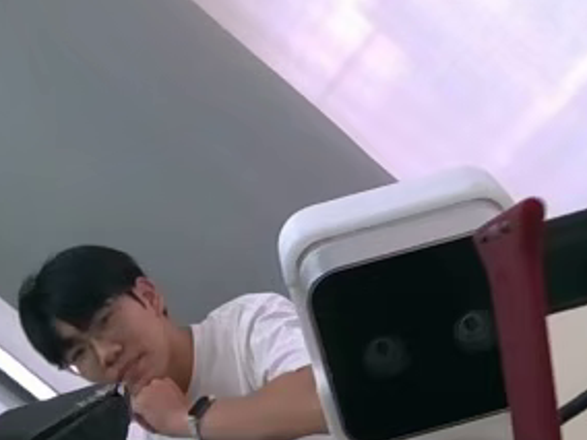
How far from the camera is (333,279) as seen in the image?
0.152 m

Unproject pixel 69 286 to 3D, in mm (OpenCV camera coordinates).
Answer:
(-303, 91, 1105)

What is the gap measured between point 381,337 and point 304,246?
0.075ft

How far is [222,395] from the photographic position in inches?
44.02

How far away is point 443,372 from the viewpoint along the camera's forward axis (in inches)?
6.21

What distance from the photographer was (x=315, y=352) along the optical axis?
0.160 meters

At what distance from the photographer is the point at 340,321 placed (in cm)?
15.4

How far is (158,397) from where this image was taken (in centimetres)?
106.7

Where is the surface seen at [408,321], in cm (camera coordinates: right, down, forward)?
(2.2, 2.0, 15.4)

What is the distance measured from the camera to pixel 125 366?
1092 millimetres

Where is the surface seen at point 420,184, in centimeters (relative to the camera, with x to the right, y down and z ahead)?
(2.5, -0.6, 16.0)

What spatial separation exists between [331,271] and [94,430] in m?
0.072

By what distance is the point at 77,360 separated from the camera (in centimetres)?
110.1

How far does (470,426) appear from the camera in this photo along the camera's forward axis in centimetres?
16.1
